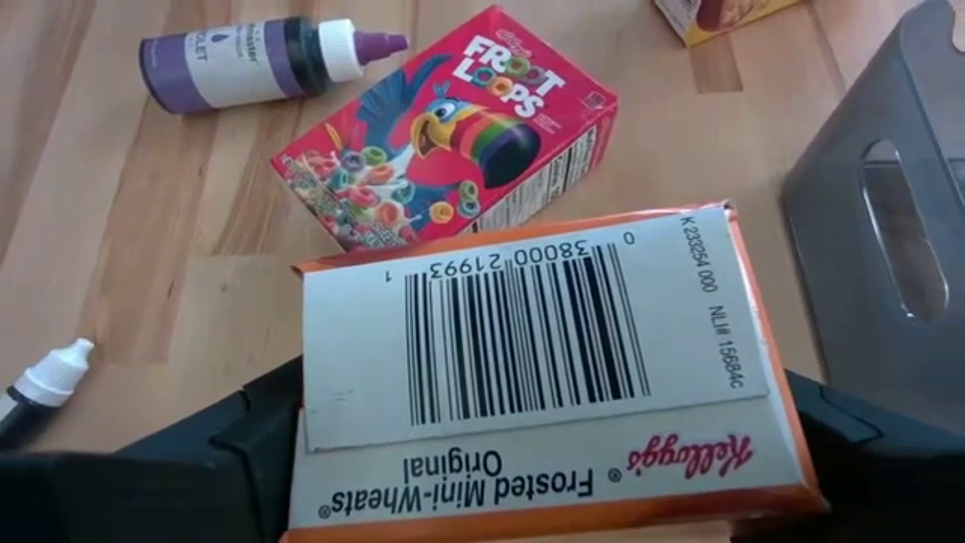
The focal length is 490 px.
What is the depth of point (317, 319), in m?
0.073
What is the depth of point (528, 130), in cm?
18.6
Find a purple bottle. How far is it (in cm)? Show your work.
Location: (257, 68)
Opposite edges: (143, 79), (407, 41)
Size in pixels = √((407 − 143)² + (79 − 41)²) = 267 px
Actual size ≈ 12.0 cm
Distance from the camera = focal length × actual size / size in pixels = 490 × 12.0 / 267 = 22.0 cm
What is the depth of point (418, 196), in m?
0.175
